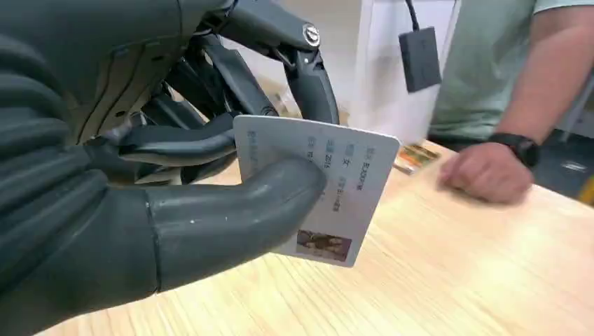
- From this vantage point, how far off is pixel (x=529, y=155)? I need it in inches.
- 16.7 in
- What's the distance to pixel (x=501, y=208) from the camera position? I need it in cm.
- 40.4 cm
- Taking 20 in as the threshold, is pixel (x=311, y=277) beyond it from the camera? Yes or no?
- No
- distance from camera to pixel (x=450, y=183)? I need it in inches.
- 16.8 in
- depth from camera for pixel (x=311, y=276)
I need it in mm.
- 301 mm
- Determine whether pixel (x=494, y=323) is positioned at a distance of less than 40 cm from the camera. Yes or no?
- Yes
